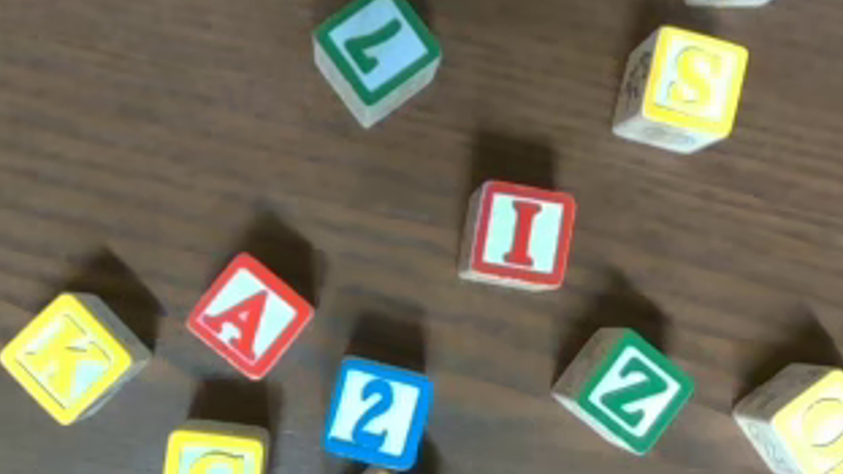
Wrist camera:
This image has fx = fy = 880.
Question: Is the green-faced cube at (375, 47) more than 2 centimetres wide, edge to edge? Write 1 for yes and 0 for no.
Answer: 1

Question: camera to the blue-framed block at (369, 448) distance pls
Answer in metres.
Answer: About 0.276 metres.

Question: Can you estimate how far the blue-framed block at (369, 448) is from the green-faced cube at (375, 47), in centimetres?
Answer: About 12.4 centimetres.

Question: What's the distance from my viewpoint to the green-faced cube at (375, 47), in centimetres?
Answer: About 27.2 centimetres.

